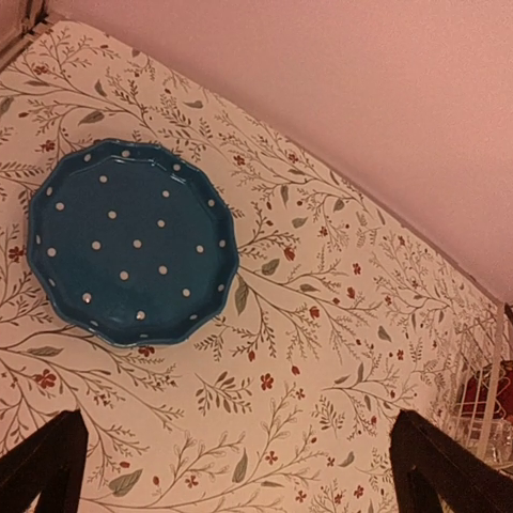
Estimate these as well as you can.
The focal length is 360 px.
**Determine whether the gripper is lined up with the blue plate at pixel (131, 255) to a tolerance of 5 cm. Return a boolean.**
False

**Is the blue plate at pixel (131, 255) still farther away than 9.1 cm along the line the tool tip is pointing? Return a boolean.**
True

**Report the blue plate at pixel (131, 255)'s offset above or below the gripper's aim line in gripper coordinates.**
Down by 5.1 cm

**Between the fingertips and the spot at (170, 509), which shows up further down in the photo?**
The spot at (170, 509)

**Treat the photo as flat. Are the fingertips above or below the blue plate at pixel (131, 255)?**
Below

